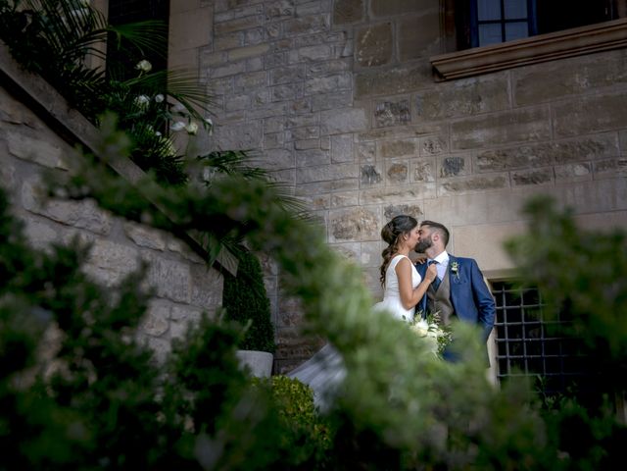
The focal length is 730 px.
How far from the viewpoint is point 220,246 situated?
368 cm

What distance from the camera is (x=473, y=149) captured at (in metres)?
5.95

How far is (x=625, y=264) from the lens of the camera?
2.12 feet

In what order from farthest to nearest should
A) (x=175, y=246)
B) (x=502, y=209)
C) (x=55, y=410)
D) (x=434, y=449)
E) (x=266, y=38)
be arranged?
1. (x=266, y=38)
2. (x=502, y=209)
3. (x=175, y=246)
4. (x=434, y=449)
5. (x=55, y=410)

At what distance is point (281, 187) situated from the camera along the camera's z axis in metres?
6.45

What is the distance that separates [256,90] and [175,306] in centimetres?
387

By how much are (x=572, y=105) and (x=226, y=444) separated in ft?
18.3

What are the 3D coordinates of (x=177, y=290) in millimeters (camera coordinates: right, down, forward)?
(-640, 261, 3453)

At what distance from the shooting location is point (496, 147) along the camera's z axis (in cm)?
588

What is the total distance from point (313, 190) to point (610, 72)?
257 cm

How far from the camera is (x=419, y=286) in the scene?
5.38 m

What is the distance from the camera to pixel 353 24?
6602 mm

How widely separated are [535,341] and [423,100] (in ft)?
7.17

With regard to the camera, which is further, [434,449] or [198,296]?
[198,296]

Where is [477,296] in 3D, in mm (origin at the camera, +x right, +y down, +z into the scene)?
(1185, 442, 5285)

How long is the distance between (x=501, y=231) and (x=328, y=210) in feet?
4.86

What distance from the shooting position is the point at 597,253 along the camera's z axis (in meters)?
0.65

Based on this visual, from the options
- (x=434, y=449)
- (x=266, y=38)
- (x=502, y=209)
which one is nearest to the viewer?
(x=434, y=449)

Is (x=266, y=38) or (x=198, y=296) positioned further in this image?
(x=266, y=38)

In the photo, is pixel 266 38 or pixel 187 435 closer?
pixel 187 435

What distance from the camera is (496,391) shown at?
0.71 metres

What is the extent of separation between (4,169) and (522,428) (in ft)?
8.24

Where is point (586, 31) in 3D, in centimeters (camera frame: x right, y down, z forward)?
(208, -155, 559)
